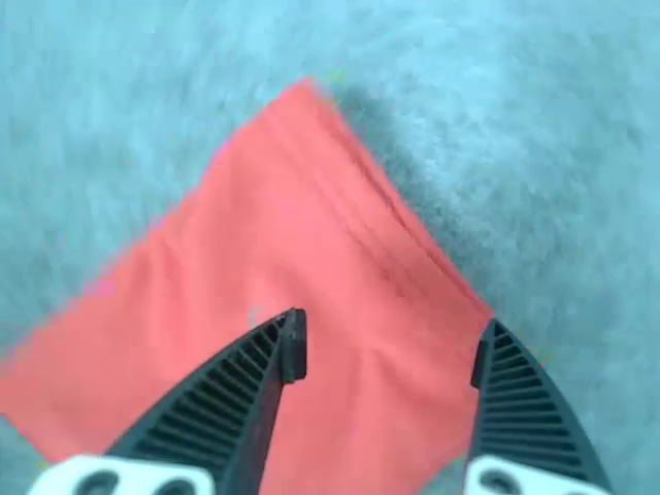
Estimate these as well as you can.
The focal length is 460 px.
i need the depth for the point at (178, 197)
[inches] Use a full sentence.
Seen from the camera, the point at (178, 197) lies at a depth of 7.7 inches.
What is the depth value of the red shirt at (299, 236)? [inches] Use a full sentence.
From the viewpoint of this photo, the red shirt at (299, 236) is 7.8 inches away.
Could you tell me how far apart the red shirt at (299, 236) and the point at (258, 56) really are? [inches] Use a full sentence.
The point at (258, 56) lies at a distance from the red shirt at (299, 236) of about 3.0 inches.
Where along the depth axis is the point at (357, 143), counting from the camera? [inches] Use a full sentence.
Measured from the camera, the point at (357, 143) is 7.8 inches away.
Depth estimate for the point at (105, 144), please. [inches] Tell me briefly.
The depth at the point at (105, 144) is 7.6 inches.
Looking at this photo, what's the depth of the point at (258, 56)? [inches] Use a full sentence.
Looking through the camera, the point at (258, 56) is about 7.7 inches away.
